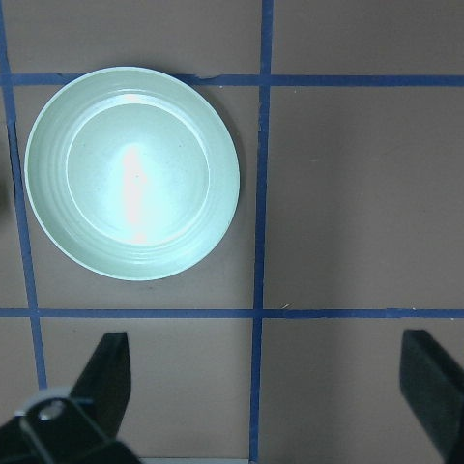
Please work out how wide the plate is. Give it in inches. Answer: 7.7
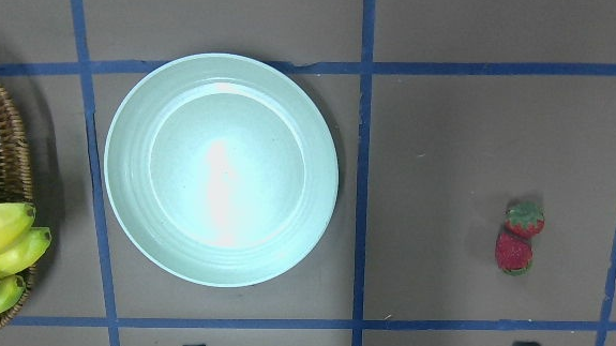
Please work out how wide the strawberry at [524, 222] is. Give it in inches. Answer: 1.2
